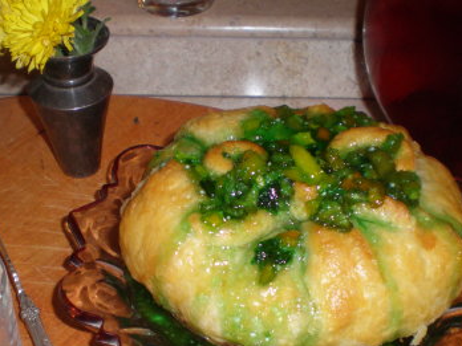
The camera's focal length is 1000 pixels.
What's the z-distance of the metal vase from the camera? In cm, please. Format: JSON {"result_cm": 57.2}
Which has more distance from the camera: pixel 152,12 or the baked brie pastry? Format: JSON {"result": "pixel 152,12"}
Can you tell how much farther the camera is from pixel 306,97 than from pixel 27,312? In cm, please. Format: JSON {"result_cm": 24.3}
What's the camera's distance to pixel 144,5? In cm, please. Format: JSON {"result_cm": 71.8}
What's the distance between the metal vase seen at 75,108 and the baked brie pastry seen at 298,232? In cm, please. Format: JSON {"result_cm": 18.8}
